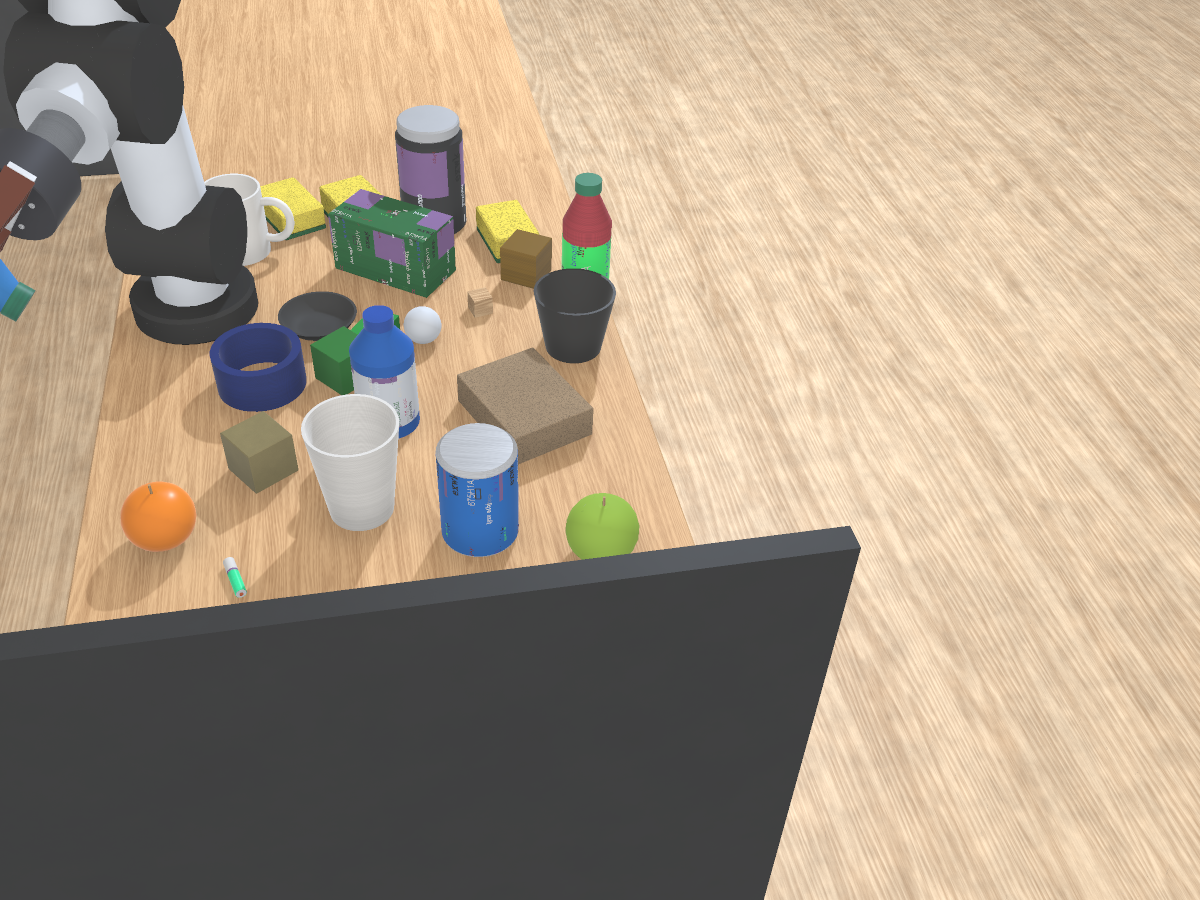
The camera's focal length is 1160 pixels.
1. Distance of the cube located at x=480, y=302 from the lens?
4.5 feet.
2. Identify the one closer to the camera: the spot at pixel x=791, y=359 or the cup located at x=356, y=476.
The cup located at x=356, y=476.
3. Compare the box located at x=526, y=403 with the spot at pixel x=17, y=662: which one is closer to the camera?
The spot at pixel x=17, y=662.
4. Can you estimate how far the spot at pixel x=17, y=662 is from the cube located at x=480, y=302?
2.6 feet.
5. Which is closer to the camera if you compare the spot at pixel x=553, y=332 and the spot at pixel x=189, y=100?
The spot at pixel x=553, y=332.
